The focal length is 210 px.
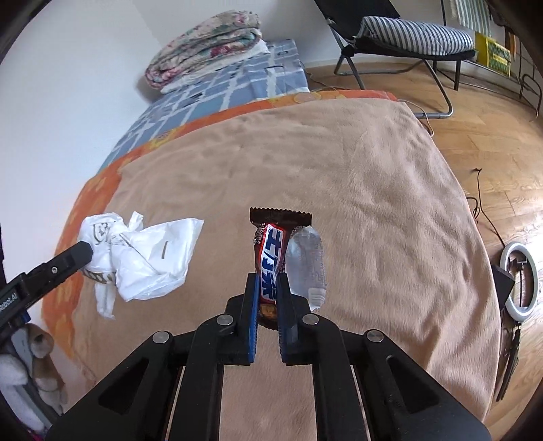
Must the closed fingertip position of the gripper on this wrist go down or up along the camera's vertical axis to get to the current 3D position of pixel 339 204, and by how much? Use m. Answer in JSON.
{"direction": "up", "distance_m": 0.060}

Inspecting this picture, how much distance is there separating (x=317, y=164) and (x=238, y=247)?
142 millimetres

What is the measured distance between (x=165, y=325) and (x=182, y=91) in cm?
112.6

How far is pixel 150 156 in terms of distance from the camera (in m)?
0.410

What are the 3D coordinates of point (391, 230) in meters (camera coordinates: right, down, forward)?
(0.127, 0.005, 0.186)

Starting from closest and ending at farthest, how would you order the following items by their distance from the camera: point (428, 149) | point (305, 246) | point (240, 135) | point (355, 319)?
point (305, 246), point (355, 319), point (428, 149), point (240, 135)

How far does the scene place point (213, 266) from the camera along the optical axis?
0.223m

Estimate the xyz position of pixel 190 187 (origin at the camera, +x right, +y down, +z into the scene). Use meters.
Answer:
(-0.119, -0.059, 0.305)

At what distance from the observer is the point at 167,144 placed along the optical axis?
41.0cm

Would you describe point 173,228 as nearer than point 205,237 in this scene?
Yes

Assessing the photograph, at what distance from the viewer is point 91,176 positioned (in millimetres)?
723

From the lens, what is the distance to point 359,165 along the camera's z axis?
233 millimetres

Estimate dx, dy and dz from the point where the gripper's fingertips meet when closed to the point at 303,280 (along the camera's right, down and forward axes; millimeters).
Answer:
(23, 0, 5)

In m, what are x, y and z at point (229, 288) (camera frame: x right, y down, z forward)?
(-0.038, 0.064, 0.204)

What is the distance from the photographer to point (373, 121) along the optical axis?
0.272m

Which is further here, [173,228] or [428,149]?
[428,149]

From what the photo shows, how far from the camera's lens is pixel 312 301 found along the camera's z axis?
0.134 m

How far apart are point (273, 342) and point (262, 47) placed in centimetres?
128.0

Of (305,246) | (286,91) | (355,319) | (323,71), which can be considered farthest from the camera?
(323,71)

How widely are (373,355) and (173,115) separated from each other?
2.825 feet

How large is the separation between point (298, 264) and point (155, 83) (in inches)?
54.20

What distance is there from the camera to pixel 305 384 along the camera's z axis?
0.450 feet

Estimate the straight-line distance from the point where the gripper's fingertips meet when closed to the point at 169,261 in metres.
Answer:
0.079

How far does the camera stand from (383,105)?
0.294m

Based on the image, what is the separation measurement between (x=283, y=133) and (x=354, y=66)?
856 mm

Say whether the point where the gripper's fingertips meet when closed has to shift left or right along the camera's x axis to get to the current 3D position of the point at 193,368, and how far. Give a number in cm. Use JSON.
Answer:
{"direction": "left", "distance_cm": 2.4}

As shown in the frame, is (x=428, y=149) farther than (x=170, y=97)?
No
